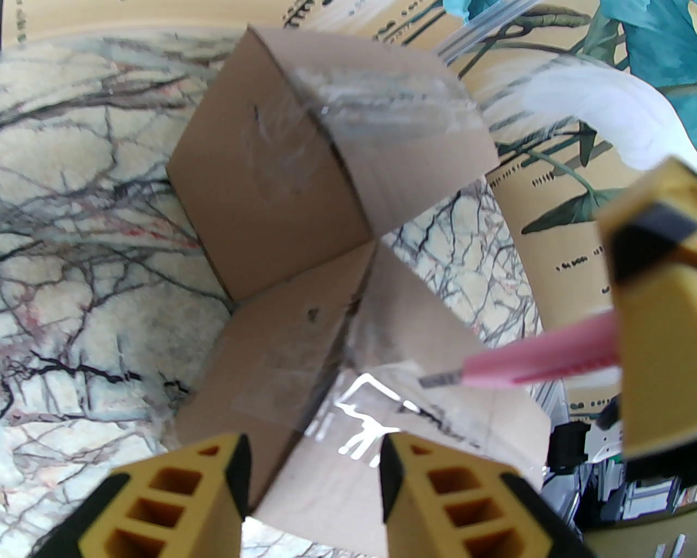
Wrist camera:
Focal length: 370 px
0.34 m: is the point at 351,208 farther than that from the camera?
No.
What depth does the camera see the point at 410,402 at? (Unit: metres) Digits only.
0.143
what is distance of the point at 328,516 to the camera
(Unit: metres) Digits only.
0.110
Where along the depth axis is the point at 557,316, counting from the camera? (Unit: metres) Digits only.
0.680
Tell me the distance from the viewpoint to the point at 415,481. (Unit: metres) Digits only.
0.063
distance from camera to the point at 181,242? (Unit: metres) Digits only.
0.281
